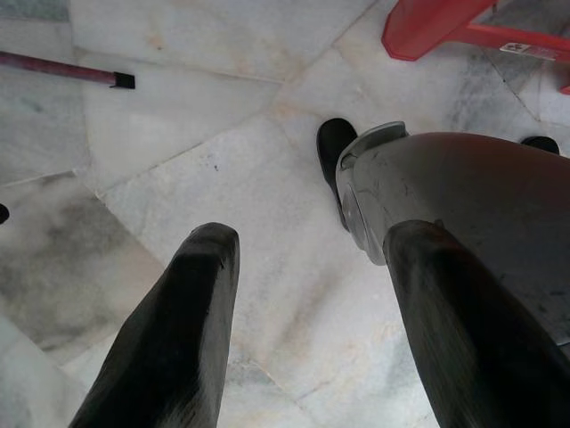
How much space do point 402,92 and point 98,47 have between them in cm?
49.2

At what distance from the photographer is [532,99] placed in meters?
0.574

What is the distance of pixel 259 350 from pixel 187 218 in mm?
276

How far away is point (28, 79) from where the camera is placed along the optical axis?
586 millimetres

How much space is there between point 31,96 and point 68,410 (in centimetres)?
59.3

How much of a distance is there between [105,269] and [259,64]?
44.7cm

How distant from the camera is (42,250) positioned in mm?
644

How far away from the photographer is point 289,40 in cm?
56.9

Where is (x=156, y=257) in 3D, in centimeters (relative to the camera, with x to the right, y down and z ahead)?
(-23.5, 7.8, 63.9)

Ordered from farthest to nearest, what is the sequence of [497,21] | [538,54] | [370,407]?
1. [370,407]
2. [497,21]
3. [538,54]

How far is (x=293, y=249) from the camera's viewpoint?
630mm

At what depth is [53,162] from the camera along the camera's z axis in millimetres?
612

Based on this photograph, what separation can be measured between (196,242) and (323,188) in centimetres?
53.6

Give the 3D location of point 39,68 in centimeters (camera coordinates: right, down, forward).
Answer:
(-33.5, -19.5, 48.3)

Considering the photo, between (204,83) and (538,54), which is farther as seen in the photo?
(204,83)

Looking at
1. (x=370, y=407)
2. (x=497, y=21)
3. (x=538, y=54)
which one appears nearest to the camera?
(x=538, y=54)

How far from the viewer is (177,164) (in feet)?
1.993

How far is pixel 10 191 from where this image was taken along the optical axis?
2.053 feet

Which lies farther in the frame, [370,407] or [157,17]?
[370,407]

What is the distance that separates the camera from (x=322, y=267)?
0.633 m

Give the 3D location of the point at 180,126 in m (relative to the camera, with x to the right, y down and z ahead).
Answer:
(-0.180, -0.144, 0.596)

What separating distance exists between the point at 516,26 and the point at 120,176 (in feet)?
2.231

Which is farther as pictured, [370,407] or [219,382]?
[370,407]
